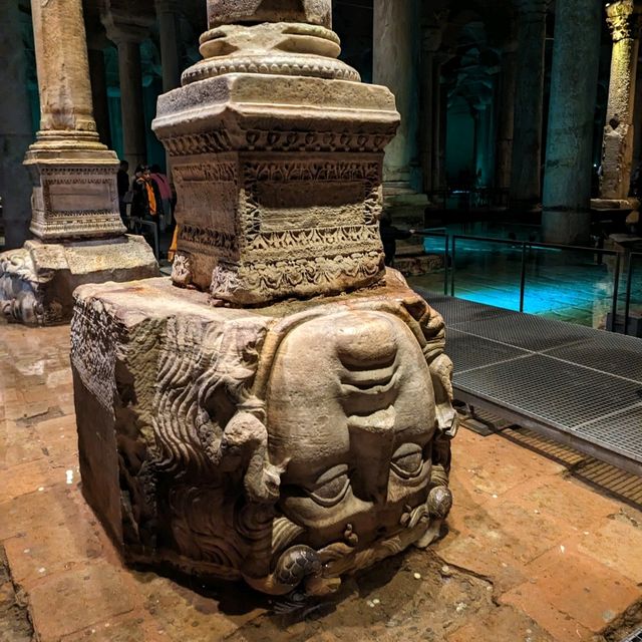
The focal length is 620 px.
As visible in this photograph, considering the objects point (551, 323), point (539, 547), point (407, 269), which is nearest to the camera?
point (539, 547)

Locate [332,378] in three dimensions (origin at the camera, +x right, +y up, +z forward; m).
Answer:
(0.04, -0.20, 2.20)

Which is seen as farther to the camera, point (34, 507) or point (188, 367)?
point (34, 507)

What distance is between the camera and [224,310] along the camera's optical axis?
2.46 m

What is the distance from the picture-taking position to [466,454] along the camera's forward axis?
11.2 feet

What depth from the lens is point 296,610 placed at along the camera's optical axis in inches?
87.4

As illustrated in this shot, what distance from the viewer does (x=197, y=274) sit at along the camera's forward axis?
2910mm

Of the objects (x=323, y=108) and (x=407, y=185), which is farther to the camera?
(x=407, y=185)

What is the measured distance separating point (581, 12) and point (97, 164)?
8040 mm

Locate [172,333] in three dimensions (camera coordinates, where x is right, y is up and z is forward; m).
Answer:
(-0.56, -0.05, 2.33)

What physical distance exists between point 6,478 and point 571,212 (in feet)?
32.0

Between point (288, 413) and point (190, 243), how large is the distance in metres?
1.16

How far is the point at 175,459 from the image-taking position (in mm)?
2279

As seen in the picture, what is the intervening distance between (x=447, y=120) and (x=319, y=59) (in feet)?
99.2

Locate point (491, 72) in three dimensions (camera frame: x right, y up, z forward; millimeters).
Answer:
(6123, 8941, 22359)

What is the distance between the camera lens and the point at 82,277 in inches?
248

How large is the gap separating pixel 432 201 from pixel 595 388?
16.1 m

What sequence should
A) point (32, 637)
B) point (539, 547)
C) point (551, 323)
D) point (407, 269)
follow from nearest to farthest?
point (32, 637), point (539, 547), point (551, 323), point (407, 269)

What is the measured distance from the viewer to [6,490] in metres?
3.05

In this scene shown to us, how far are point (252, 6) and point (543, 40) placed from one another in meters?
13.3

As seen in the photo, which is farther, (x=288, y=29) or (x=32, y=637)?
(x=288, y=29)

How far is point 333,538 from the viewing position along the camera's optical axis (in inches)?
89.7

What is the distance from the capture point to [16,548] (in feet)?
8.43
